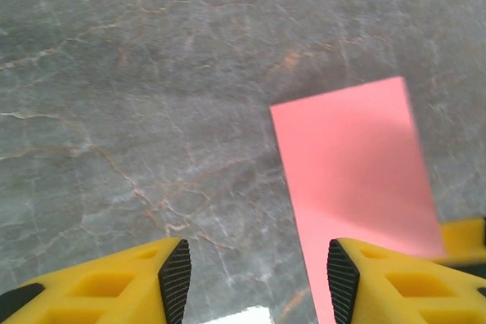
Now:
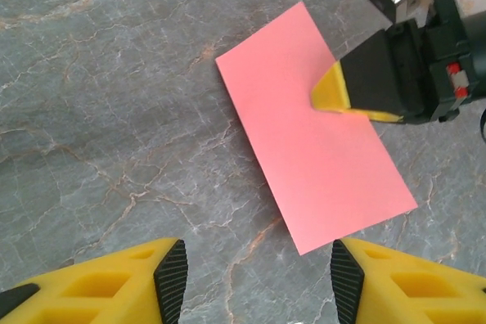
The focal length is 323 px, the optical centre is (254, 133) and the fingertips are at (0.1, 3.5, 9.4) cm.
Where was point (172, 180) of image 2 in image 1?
[217, 215]
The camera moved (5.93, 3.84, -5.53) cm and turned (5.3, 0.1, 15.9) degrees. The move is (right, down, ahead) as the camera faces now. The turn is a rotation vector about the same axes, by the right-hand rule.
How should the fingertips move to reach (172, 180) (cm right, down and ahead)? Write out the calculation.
Match in image 1: (217, 215)
Lens distortion: small
Without the rotation = (217, 215) rotated by (-5.3, -0.1, -15.9) degrees = (244, 255)
Shift in y = 255 - 180 = 75 px
Pixels from centre = 255 - 133 = 122 px
Depth = (focal length · move down - pixels from centre · move ahead) / shift = (323 · 3.84 - 122 · (-5.53)) / 75 = (1240.32 - (-674.66)) / 75 = 1914.98 / 75 = 25.5 cm
Right of the camera = (x - centre x) · depth / focal length = (172 - 254) · 25.5 / 323 = -6.5 cm
Down from the camera = (y - centre y) · depth / focal length = (180 - 133) · 25.5 / 323 = 3.7 cm
Offset = (right, down, depth) - fingertips = (-6.5, 3.7, 25.5) - (0.1, 3.5, 9.4) = (-6.6, 0.2, 16.1) cm
Is that point where the fingertips would close? no
